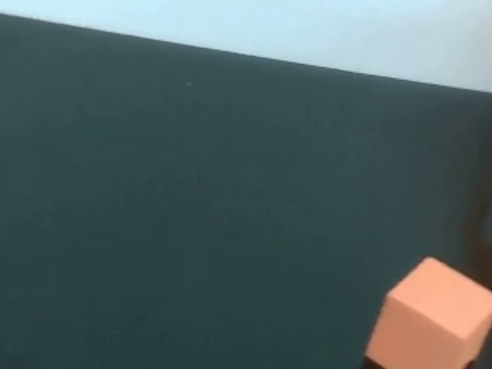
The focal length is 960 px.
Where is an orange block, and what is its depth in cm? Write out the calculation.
Location: (438, 315)
Edge pixels: (385, 298), (476, 354)
Size in the image = sqrt((476 - 385)^2 + (354 - 298)^2) = 107 px
True size: about 4.8 cm
Depth = focal length * true size / size in the image = 960 * 4.8 / 107 = 43.1 cm
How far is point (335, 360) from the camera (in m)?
0.42
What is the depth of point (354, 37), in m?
0.62
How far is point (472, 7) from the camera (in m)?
0.62
